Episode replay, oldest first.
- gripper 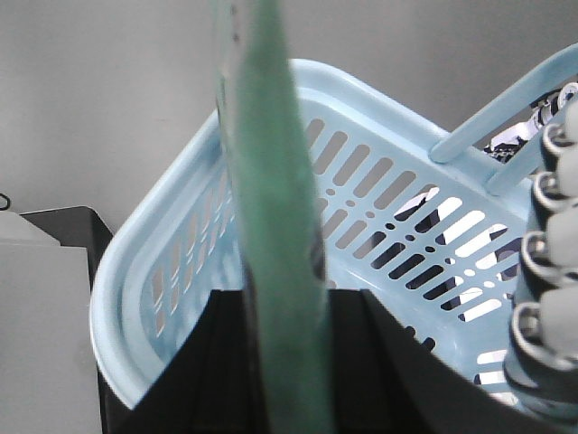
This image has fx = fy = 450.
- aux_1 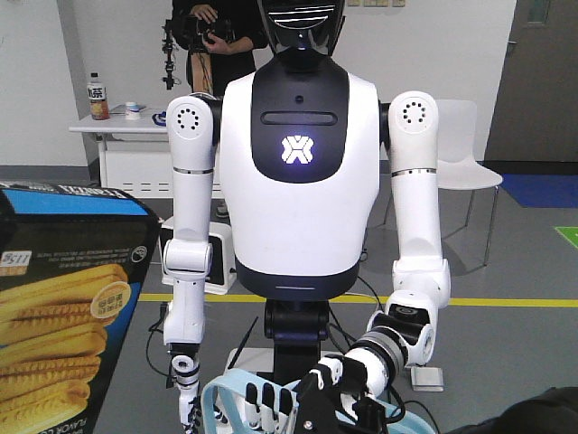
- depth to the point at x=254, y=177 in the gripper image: 7 centimeters
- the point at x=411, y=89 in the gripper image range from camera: 133 centimeters
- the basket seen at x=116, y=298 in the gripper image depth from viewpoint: 19 centimeters
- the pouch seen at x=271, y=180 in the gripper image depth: 7 centimeters
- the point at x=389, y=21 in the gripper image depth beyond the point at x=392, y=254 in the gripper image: 103 centimeters
